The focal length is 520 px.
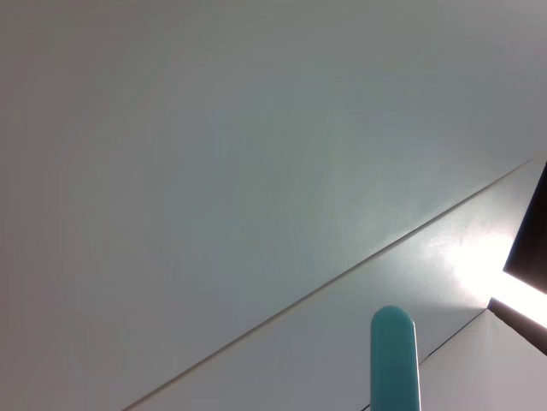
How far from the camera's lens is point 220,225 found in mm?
453

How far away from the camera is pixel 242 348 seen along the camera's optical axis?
0.570 metres

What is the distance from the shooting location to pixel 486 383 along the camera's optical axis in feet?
3.371

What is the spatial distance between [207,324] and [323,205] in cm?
16.8

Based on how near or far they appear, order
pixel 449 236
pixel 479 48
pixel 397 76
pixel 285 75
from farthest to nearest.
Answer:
pixel 449 236 > pixel 479 48 > pixel 397 76 > pixel 285 75

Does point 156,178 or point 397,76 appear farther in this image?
point 397,76

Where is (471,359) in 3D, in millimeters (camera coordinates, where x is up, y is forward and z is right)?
(-309, 1073, 414)

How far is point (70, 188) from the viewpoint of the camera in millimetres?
344

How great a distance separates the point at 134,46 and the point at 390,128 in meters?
0.311

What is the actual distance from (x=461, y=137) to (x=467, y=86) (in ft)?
0.252

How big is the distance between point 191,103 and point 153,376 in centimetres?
26.6

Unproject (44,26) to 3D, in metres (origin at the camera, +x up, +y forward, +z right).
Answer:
(0.100, 0.291, -0.124)

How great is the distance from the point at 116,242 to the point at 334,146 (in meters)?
0.229

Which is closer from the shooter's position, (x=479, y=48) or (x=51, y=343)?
(x=51, y=343)

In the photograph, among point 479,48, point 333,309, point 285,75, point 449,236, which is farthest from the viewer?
point 449,236

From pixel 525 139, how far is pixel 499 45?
10.00 inches

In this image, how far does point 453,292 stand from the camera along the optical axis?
0.970 metres

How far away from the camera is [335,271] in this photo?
0.630 m

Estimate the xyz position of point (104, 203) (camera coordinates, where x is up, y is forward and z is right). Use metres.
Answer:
(0.003, 0.366, -0.114)

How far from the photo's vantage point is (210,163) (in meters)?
0.411

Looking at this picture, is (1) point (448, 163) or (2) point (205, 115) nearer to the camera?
(2) point (205, 115)

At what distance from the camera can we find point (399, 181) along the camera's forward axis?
0.625m

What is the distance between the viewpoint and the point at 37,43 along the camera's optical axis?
29.2 cm
